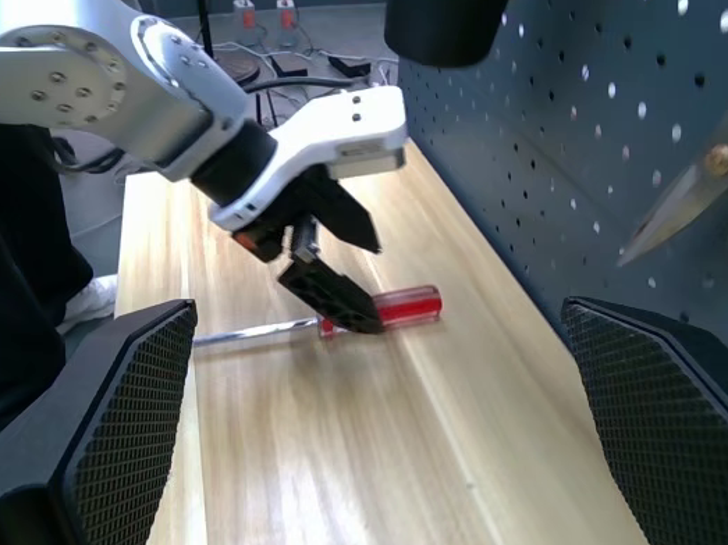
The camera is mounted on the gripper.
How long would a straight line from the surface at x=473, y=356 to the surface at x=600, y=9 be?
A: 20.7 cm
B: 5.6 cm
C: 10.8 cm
A
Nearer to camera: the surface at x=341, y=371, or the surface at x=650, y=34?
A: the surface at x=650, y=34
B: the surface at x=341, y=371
A
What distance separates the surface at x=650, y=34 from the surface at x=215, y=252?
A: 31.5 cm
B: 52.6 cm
A
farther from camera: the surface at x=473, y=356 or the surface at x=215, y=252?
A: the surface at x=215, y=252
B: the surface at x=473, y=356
A
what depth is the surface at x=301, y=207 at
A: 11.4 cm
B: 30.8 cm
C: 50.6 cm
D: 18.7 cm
B
